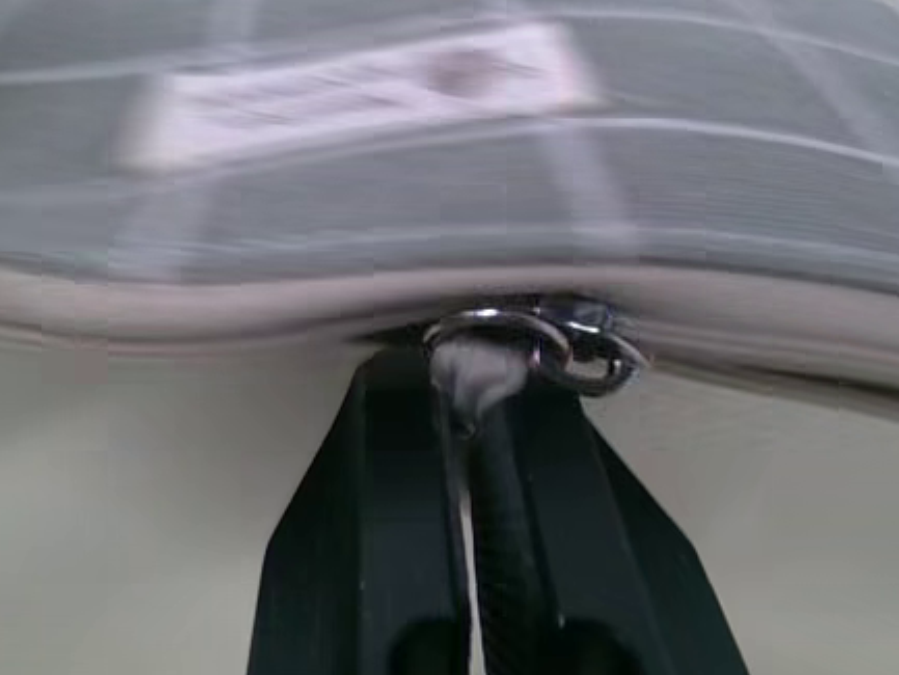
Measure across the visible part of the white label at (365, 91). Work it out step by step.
Real span ~ 5.5 cm
Opposite edges: (141, 125), (578, 59)
Span in the image = sqrt((578 - 141)**2 + (125 - 59)**2) = 442 px
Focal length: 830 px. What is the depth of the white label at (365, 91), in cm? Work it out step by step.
Distance = focal length * real span / span in the image = 830 * 5.5 / 442 = 10.3 cm
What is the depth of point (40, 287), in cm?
7.7
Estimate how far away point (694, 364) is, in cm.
8.5
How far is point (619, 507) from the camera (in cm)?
6.7
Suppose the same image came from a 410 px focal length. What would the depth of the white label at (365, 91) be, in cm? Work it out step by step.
Distance = focal length * real span / span in the image = 410 * 5.5 / 442 = 5.1 cm
